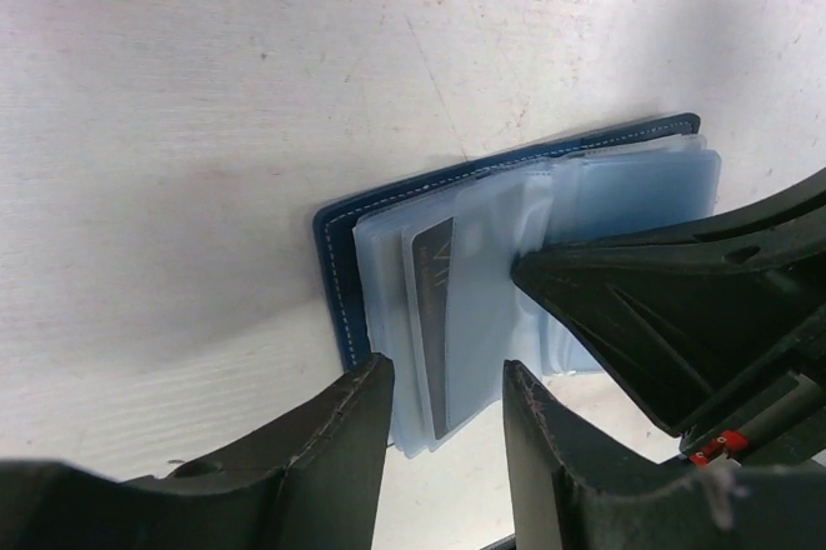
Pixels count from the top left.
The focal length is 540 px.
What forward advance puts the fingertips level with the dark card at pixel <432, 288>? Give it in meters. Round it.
0.04 meters forward.

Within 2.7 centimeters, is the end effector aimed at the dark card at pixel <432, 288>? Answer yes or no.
yes

